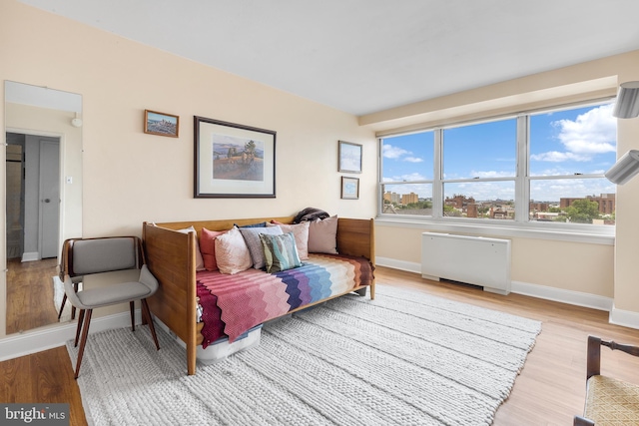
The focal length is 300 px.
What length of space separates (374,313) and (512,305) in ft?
4.97

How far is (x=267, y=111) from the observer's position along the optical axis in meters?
3.48

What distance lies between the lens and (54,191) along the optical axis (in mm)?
2260

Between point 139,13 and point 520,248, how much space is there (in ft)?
14.1

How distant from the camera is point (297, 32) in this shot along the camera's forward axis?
2.35 meters

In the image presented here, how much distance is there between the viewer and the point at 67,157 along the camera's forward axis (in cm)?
228

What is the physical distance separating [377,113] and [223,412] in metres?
4.10

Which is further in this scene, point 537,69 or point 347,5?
point 537,69

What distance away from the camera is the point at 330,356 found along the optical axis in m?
2.08

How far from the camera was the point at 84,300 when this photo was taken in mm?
1907

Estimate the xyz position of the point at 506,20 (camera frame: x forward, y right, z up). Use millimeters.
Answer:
(2162, 1337, 1376)

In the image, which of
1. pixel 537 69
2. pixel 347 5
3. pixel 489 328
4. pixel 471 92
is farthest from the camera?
pixel 471 92

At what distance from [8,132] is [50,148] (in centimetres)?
23

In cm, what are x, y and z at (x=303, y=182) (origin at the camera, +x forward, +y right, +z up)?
(396, -22, 40)

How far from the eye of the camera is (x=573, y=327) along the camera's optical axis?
2.61 meters

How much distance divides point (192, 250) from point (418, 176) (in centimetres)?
376

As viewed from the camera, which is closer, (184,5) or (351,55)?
(184,5)

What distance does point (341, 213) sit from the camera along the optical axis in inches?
179

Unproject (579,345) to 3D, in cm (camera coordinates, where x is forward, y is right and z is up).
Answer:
(227, 195, -100)

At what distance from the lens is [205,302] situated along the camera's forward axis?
1931 mm

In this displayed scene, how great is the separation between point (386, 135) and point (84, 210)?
4.10m

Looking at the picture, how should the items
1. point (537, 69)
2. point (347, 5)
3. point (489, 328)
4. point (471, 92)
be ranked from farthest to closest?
1. point (471, 92)
2. point (537, 69)
3. point (489, 328)
4. point (347, 5)
